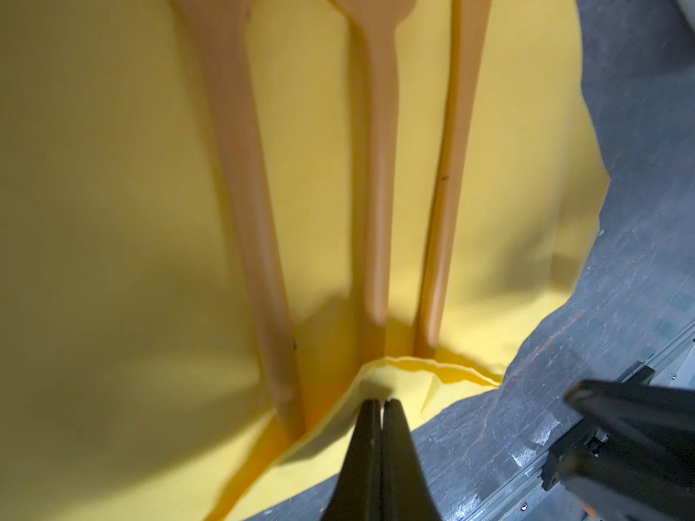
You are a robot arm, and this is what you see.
[request] which one closer to camera, point column 563, row 377 or point column 387, row 376?
[reply] point column 387, row 376
[request] How much extra depth does point column 665, row 287 have over point column 444, row 415 in cm? Roughly is fine.
[reply] 9 centimetres
[request] Estimate the true distance between point column 444, row 415 and point column 387, row 376. Give it in cm. Roughly is fine.
[reply] 8 centimetres
[request] Say the depth of point column 126, row 416. Give it in cm. Roughly is fine.
[reply] 8 centimetres
[request] Find the distance between point column 408, row 440 and the camera. Give it in cm. Roughly is fine.
[reply] 7 centimetres
